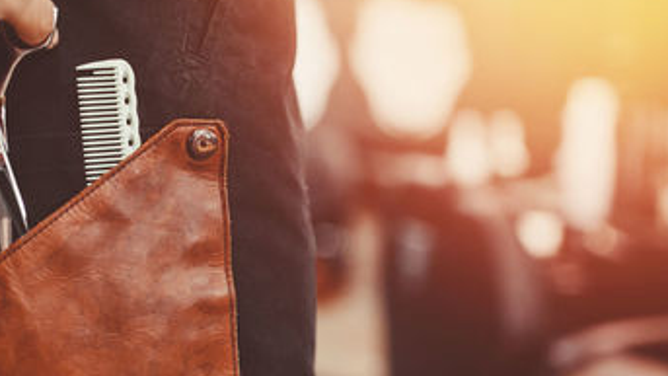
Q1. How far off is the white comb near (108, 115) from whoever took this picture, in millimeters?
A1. 720

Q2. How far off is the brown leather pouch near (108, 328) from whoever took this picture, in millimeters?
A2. 730

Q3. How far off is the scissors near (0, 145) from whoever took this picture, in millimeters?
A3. 702

